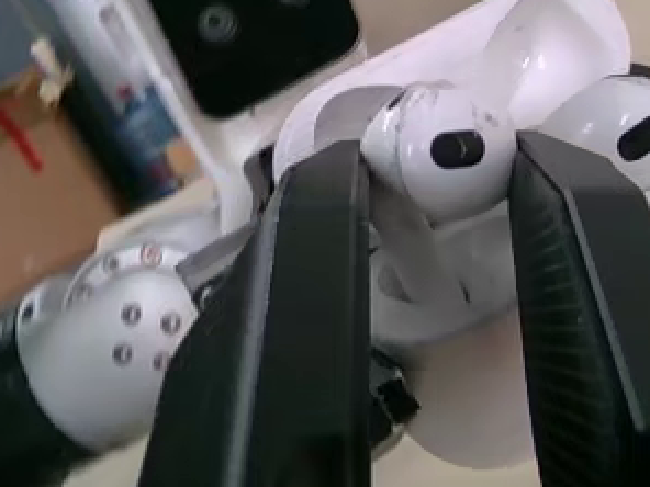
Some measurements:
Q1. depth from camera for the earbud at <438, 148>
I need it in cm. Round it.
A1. 9 cm

